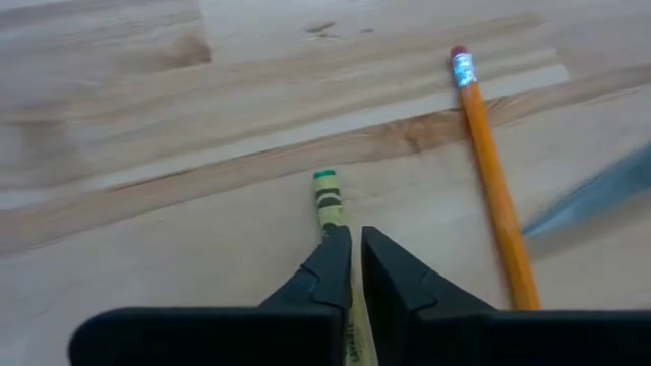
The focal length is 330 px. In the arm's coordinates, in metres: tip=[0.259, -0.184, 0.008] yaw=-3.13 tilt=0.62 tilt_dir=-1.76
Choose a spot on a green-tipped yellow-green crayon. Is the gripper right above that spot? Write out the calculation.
Green-tipped yellow-green crayon: at (327, 182)
Spot straight below the gripper: (352, 245)
Gap right in the picture: about -0.009 m
Gap up in the picture: about 0.022 m
Picture right, in the arm's axes = (cos(yaw), sin(yaw)) = (cos(-3.13), sin(-3.13)) = (-1.000, -0.012)
Picture up, in the arm's axes = (-sin(yaw), cos(yaw)) = (0.012, -1.000)
Move = gap right * picture right + gap up * picture up = -0.009 * (-1.000, -0.012) + 0.022 * (0.012, -1.000) = (0.009, -0.022) m
New position = tip + move = (0.259, -0.184) + (0.009, -0.022) = (0.268, -0.206) m
Distance to move = sqrt(0.009^2 + (-0.022)^2) = 0.024 m
Lined up (within 0.02 m)? 0.024 >= 0.02, so no
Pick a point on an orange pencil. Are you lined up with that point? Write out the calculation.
Orange pencil: at (500, 203)
Spot straight below the gripper: (352, 245)
Gap right in the picture: about 0.056 m
Gap up in the picture: about 0.015 m
Picture right, in the arm's axes = (cos(yaw), sin(yaw)) = (cos(-3.13), sin(-3.13)) = (-1.000, -0.012)
Picture up, in the arm's axes = (-sin(yaw), cos(yaw)) = (0.012, -1.000)
Move = gap right * picture right + gap up * picture up = 0.056 * (-1.000, -0.012) + 0.015 * (0.012, -1.000) = (-0.056, -0.016) m
New position = tip + move = (0.259, -0.184) + (-0.056, -0.016) = (0.203, -0.200) m
Distance to move = sqrt((-0.056)^2 + (-0.016)^2) = 0.058 m
Lined up (within 0.02 m)? 0.058 >= 0.02, so no
